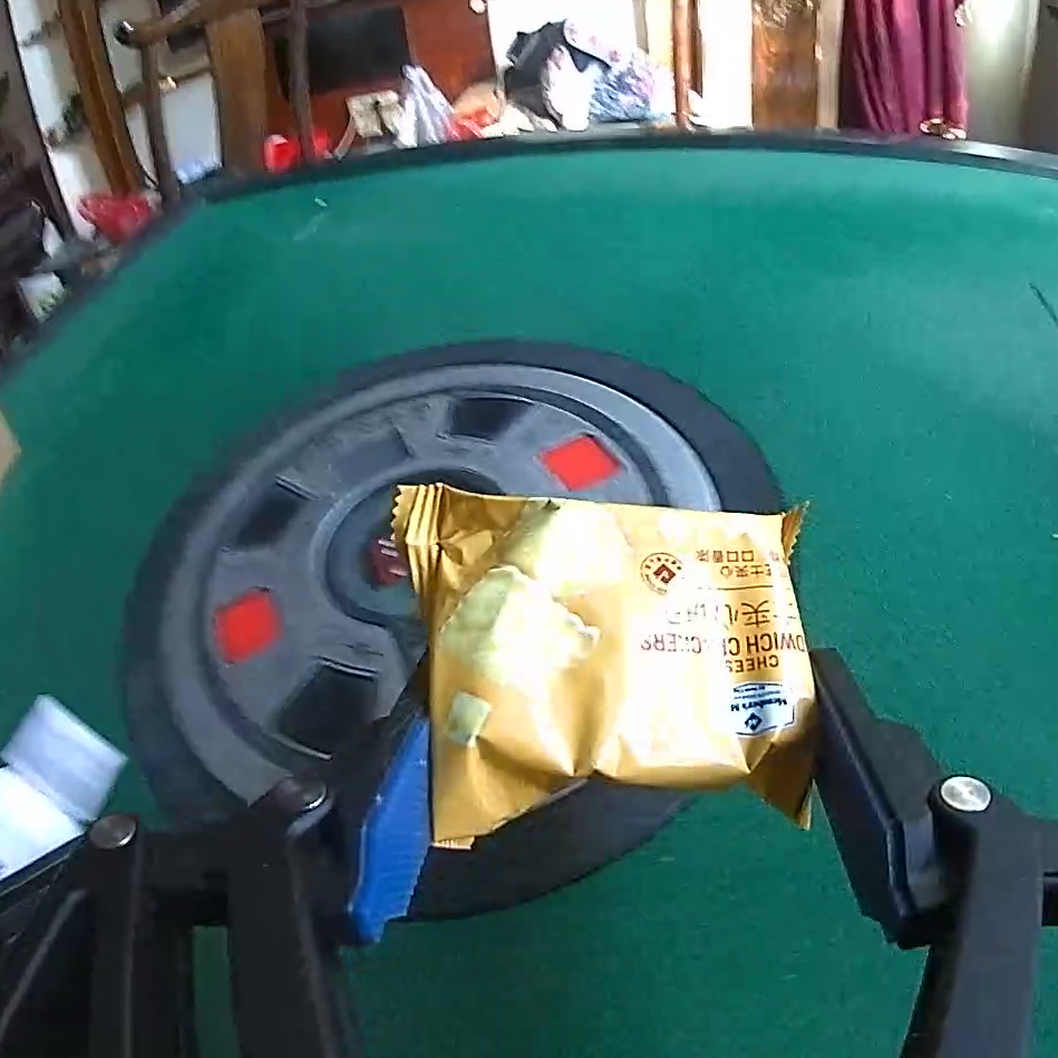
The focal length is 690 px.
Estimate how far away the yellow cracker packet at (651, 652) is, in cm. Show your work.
Real size: about 6.1 cm
Opposite edges: (424, 667), (808, 643)
Size in pixels = sqrt((808 - 424)^2 + (667 - 643)^2) = 385 px
Depth = focal length * real size / size in pixels = 690 * 6.1 / 385 = 10.9 cm
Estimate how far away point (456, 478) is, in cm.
23.2
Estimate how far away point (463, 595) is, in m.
0.106
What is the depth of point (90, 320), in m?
0.391
